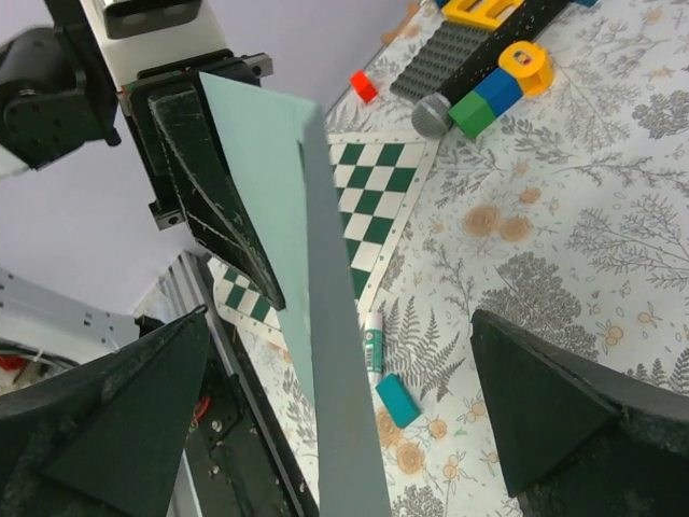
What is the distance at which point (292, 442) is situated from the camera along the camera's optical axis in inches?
21.04

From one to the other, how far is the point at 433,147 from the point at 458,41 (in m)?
0.160

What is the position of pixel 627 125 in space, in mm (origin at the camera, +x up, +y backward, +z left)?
(129, -450, -273)

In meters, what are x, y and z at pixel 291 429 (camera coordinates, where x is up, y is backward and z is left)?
(-0.201, -0.545, 0.063)

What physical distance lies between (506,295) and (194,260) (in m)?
0.617

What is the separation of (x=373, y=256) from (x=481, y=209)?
0.472 feet

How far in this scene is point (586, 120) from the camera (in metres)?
0.479

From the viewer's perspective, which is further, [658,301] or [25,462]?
[658,301]

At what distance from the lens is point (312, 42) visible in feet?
2.601

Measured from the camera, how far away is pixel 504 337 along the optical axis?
4.64 inches

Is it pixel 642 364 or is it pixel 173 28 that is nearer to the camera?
pixel 173 28

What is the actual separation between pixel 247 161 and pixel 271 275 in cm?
6.9

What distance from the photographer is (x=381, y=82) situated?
72.6 cm

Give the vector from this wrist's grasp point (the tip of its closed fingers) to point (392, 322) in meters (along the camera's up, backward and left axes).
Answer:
(-0.052, -0.372, -0.055)

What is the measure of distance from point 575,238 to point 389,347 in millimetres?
216

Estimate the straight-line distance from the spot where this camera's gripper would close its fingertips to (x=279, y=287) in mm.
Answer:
106

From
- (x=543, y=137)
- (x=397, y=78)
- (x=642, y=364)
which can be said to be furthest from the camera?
(x=397, y=78)

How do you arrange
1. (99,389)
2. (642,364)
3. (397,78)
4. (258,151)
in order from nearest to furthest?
(99,389) → (258,151) → (642,364) → (397,78)

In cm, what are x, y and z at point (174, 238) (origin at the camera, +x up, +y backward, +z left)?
(3.7, -87.5, 32.0)

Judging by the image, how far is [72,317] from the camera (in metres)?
0.505

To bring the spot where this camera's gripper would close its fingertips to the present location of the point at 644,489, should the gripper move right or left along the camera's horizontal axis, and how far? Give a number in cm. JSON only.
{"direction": "right", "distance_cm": 4.3}

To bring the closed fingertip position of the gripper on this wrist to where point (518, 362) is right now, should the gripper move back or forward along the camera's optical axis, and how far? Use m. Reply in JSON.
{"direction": "back", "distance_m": 0.040}

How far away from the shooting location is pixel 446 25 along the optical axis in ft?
2.181

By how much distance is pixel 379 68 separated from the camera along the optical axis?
0.746 m

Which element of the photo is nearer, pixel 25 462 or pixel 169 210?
pixel 25 462

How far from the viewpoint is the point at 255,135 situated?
0.572ft

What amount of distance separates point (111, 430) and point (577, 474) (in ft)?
0.279
